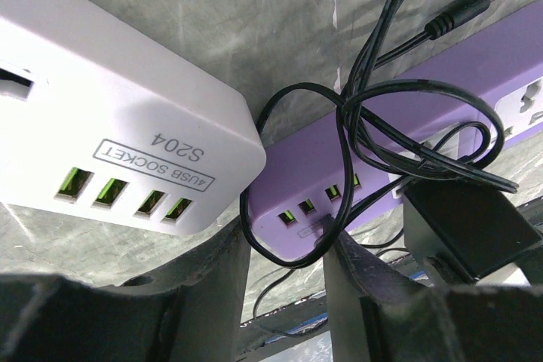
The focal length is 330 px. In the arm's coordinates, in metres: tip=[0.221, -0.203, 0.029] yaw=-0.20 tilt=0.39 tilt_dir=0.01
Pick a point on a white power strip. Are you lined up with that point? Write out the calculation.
White power strip: at (121, 145)
Spot straight below the gripper: (286, 221)
Offset right in the picture ≈ -0.047 m
Offset up in the picture ≈ 0.066 m
Picture right, in the arm's axes = (cos(yaw), sin(yaw)) = (cos(-0.20), sin(-0.20)) = (0.980, -0.199)
Picture up, in the arm's axes = (-sin(yaw), cos(yaw)) = (0.199, 0.980)
Move = offset right * picture right + offset up * picture up = -0.047 * (0.980, -0.199) + 0.066 * (0.199, 0.980) = (-0.033, 0.074) m
Goal = tip + move = (0.221, -0.203) + (-0.033, 0.074) = (0.188, -0.129) m
Distance to move = sqrt((-0.033)^2 + 0.074^2) = 0.081 m
Lined up (within 0.02 m)? 0.081 >= 0.02, so no
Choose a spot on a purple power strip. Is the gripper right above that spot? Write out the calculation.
Purple power strip: at (539, 39)
Spot straight below the gripper: (286, 221)
Offset right in the picture ≈ 0.108 m
Offset up in the picture ≈ 0.068 m
Picture right, in the arm's axes = (cos(yaw), sin(yaw)) = (cos(-0.20), sin(-0.20)) = (0.980, -0.199)
Picture up, in the arm's axes = (-sin(yaw), cos(yaw)) = (0.199, 0.980)
Move = offset right * picture right + offset up * picture up = 0.108 * (0.980, -0.199) + 0.068 * (0.199, 0.980) = (0.119, 0.045) m
Goal = tip + move = (0.221, -0.203) + (0.119, 0.045) = (0.340, -0.158) m
Distance to move = sqrt(0.119^2 + 0.045^2) = 0.127 m
Lined up (within 0.02 m)? 0.127 >= 0.02, so no
